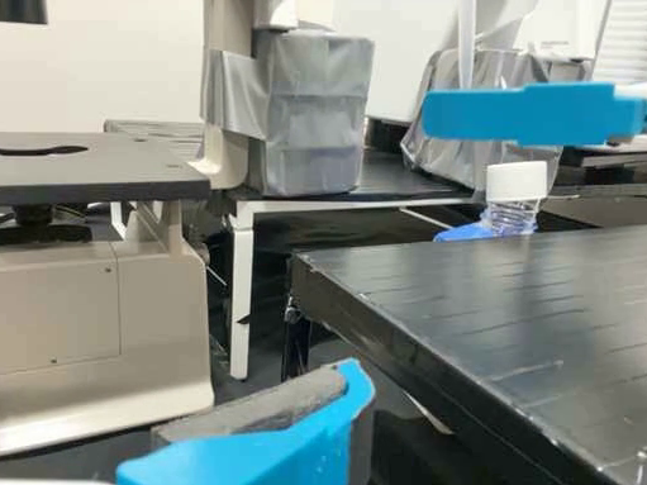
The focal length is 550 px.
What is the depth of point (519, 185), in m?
0.379
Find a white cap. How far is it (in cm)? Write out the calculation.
Position in the image: (513, 180)
Opposite edges: (515, 162), (518, 199)
Size in pixels = √((518 − 515)² + (199 − 162)²) = 37 px
True size ≈ 2.5 cm
Depth = focal length × true size ÷ size in pixels = 550 × 2.5 ÷ 37 = 37.2 cm
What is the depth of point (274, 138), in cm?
39.3
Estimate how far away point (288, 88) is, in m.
0.384
